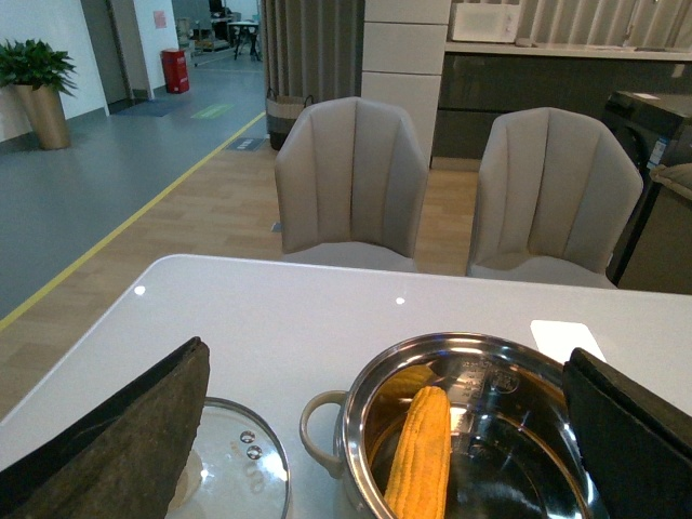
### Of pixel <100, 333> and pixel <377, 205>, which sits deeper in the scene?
Pixel <377, 205>

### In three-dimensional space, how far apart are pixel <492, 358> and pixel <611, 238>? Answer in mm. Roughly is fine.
1101 millimeters

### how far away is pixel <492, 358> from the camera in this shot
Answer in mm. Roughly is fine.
419 millimeters

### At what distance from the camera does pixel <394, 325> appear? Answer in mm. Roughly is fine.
676 millimeters

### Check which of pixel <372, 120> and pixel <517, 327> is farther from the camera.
Pixel <372, 120>

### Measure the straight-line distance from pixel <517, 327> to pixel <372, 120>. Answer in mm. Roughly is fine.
867 millimeters

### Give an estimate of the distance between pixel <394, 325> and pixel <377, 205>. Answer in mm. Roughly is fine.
812 millimeters

